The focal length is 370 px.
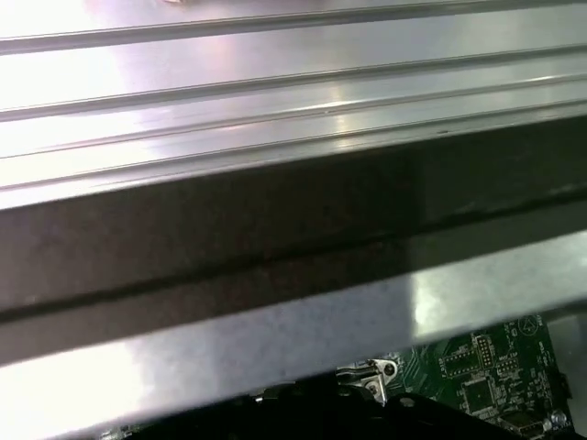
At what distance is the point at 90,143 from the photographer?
0.629ft

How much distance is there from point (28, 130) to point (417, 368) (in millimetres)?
236

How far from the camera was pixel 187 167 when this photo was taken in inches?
7.81

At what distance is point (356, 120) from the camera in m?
0.216

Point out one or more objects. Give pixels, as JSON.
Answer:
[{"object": "case wall", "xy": [276, 238]}]

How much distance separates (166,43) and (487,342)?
0.242 meters

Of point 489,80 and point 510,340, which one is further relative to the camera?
point 489,80

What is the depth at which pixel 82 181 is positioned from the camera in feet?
0.619

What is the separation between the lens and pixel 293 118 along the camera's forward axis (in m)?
0.211

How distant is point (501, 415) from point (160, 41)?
27.6 centimetres

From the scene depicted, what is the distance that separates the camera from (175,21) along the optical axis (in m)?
0.207

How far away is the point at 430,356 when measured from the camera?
187 millimetres

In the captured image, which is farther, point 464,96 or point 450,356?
point 464,96

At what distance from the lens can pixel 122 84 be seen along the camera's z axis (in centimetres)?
19.8

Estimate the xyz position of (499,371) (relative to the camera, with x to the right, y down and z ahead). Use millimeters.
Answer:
(111, 79, 192)

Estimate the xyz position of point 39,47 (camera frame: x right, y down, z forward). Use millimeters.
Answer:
(-135, -95, 193)
